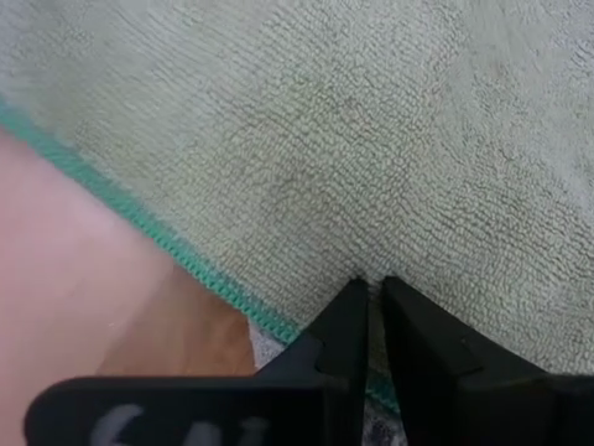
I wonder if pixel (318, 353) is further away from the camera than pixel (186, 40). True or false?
false

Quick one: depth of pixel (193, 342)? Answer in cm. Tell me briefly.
11.1 centimetres from the camera.

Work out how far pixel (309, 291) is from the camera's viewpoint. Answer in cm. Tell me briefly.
About 11.2 centimetres from the camera.

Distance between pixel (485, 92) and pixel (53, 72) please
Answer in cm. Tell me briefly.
Just about 12.3 centimetres.

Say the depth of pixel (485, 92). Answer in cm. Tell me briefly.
11.8 centimetres or so.

